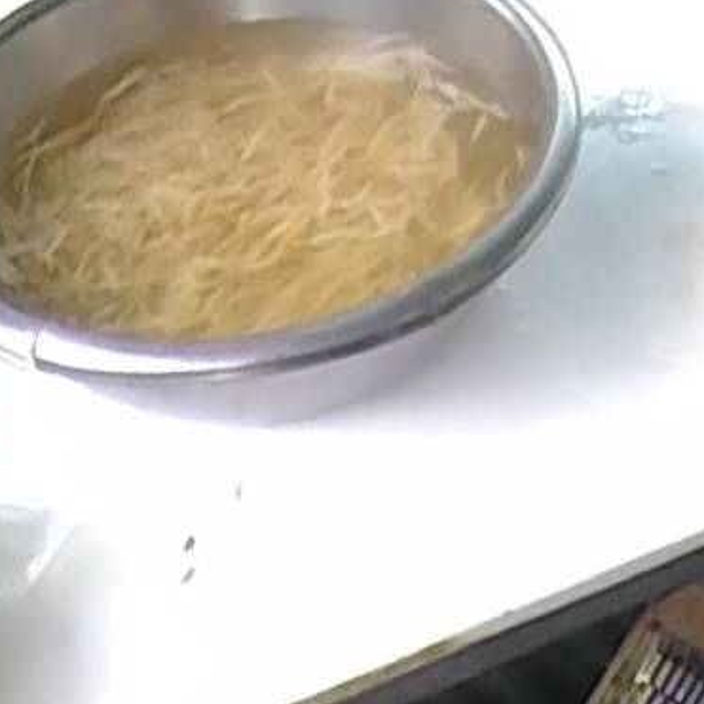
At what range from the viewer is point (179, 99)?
32.86 inches

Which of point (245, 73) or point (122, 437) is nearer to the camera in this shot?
point (122, 437)

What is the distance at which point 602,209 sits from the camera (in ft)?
2.610

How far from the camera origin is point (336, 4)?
2.683 feet

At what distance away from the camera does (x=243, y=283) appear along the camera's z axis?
0.720 meters

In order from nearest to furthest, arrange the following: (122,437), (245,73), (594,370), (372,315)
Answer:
(372,315)
(122,437)
(594,370)
(245,73)

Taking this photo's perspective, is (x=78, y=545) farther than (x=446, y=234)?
No

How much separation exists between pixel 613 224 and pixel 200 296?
26.9 cm

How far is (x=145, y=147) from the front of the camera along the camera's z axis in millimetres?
792

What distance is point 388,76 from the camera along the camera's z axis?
80.9cm

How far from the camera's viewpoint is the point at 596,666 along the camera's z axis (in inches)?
34.66

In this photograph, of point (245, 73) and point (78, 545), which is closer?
point (78, 545)

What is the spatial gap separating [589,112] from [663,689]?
403mm

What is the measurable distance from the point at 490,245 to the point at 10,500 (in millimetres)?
297

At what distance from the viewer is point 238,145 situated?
81.0 centimetres

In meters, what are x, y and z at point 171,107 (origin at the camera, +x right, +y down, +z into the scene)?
(-0.121, -0.164, 0.833)

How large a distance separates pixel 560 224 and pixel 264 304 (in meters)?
0.197

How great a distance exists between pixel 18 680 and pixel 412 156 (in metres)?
0.378

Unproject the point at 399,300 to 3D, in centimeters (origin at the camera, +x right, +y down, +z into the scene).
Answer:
(2.3, -2.5, 60.4)

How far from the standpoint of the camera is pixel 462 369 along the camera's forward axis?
2.494ft

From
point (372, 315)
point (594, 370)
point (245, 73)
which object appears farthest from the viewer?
point (245, 73)

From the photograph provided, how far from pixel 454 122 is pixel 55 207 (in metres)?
0.255

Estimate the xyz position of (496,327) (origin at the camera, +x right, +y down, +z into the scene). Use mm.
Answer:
(89, -15, 761)
